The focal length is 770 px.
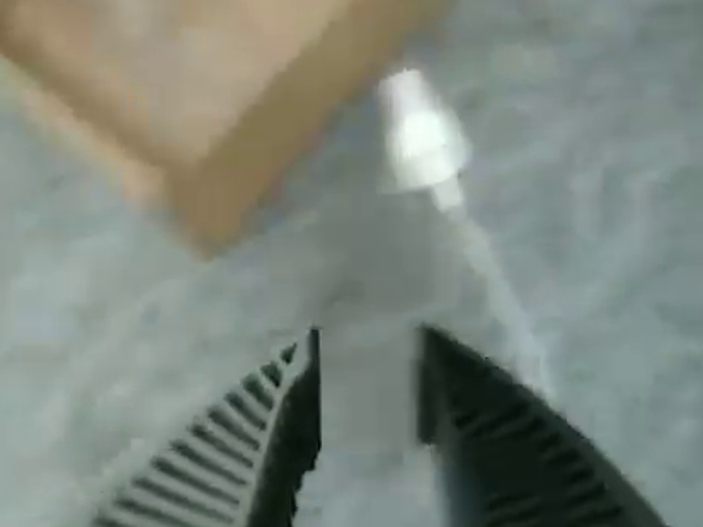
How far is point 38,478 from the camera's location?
24.8cm

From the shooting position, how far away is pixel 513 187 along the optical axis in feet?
0.791

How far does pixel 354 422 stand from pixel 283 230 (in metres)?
0.067

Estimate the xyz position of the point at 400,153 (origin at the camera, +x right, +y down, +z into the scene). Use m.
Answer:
(0.016, -0.036, 0.253)

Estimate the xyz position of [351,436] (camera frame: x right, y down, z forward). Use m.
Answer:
(0.000, 0.051, 0.232)

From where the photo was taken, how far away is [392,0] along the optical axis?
0.822ft

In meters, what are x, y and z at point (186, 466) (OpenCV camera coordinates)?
(-0.020, 0.024, 0.095)

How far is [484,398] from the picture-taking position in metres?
0.106

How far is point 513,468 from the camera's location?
9.3cm

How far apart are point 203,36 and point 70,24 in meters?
0.054

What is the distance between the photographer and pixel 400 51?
0.264m

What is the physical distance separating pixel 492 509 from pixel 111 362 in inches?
7.49

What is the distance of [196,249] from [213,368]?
3.9cm

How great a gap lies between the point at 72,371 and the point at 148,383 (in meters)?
0.026

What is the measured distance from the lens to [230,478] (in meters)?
0.094

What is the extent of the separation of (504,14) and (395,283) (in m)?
0.100

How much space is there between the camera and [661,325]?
0.220 m

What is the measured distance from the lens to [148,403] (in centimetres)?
24.8
